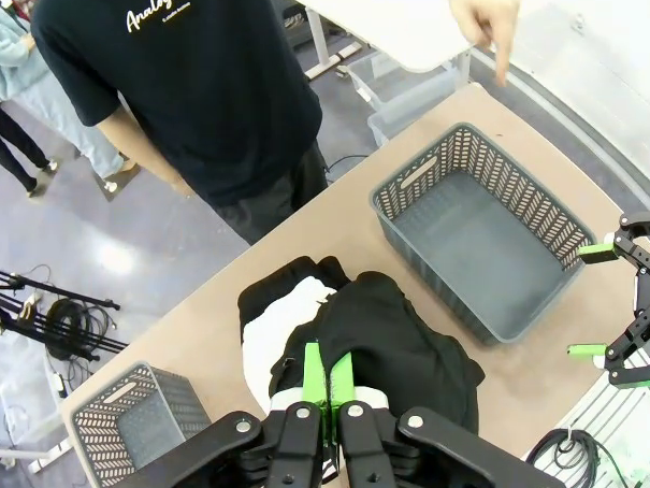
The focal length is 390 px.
what is the distance from camera to the spot at column 394, row 212 minus the distance to the spot at column 510, row 166
I need it in cm.
10.6cm
If I'm looking through this camera, how far away is the spot at column 547, row 237 in cm?
58.5cm
What depth does the camera see the spot at column 586, row 52 at in cm?
129.5cm
